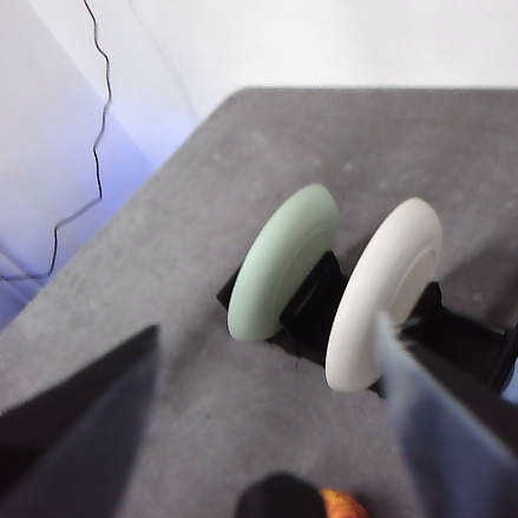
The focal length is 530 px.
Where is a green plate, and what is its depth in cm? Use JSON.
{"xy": [300, 233], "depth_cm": 53.9}
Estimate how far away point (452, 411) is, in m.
0.101
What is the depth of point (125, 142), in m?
1.610
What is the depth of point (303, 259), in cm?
57.1
